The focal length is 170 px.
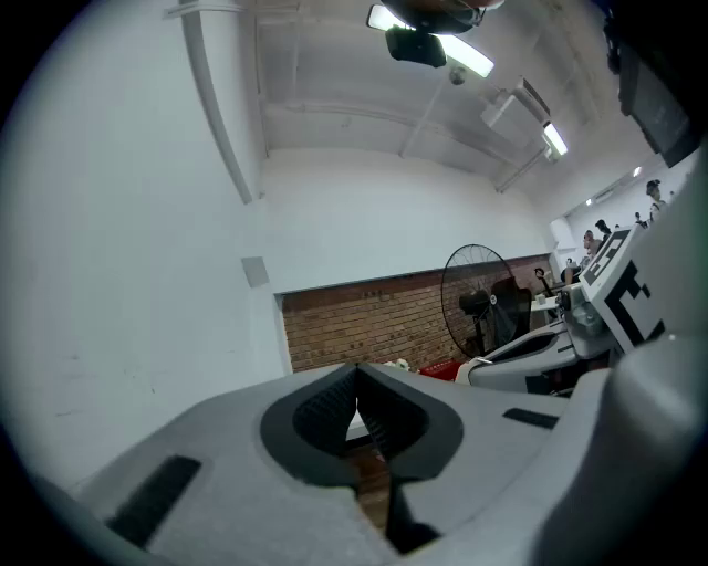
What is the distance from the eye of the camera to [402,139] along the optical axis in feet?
5.72

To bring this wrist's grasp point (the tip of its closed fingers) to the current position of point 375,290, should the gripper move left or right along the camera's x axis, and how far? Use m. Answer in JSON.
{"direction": "right", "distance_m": 0.177}

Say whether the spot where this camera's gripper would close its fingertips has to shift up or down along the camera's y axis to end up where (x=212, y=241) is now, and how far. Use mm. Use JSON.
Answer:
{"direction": "up", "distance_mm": 243}

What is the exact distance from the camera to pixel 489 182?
242.9cm

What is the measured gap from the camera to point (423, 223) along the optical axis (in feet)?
5.41

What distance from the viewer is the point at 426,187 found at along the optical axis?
6.051ft

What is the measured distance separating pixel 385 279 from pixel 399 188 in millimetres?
1072

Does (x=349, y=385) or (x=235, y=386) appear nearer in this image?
(x=349, y=385)

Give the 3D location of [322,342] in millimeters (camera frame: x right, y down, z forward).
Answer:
(-262, 496, 1283)

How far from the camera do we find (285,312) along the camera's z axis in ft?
4.21

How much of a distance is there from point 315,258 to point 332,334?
0.63m

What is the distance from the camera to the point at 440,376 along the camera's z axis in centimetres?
119.6

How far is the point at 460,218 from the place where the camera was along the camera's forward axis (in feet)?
6.06

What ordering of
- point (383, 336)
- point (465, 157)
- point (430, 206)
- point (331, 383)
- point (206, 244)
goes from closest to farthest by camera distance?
1. point (331, 383)
2. point (206, 244)
3. point (383, 336)
4. point (430, 206)
5. point (465, 157)

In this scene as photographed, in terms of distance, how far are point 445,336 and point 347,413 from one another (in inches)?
69.28

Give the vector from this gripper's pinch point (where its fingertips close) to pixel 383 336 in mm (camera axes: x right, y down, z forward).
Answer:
(237, 433, 1285)

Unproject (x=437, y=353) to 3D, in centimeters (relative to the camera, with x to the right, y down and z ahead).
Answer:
(80.0, 70.7, 145.2)

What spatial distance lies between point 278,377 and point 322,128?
2.40 meters

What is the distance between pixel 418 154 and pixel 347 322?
2441 millimetres

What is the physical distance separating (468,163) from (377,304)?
113.71 inches

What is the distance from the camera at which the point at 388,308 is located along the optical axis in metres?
1.47

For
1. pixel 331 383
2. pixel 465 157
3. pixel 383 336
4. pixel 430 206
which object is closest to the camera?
pixel 331 383

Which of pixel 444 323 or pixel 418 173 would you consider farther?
pixel 418 173

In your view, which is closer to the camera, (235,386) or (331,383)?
(331,383)

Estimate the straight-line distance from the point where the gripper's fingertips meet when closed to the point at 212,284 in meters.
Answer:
0.83

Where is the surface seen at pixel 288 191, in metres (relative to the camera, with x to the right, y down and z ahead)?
(-0.627, -0.836, 1.397)

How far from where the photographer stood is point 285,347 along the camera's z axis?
3.909 ft
